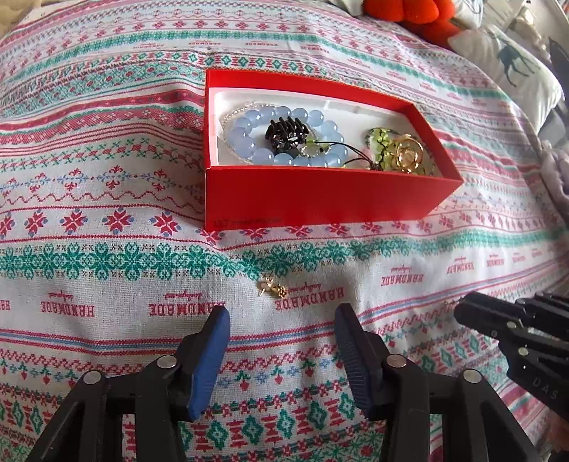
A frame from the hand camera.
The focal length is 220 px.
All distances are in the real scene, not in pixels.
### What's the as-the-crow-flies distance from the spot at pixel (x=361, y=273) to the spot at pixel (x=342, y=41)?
36.2 cm.

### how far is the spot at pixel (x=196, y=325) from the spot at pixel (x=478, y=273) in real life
24.3 cm.

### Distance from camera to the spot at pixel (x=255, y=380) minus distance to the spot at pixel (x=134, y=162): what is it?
-2.3 cm.

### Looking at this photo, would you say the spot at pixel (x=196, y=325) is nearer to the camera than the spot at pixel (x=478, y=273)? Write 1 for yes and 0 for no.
1

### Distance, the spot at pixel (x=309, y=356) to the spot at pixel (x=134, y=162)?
16.2 cm.

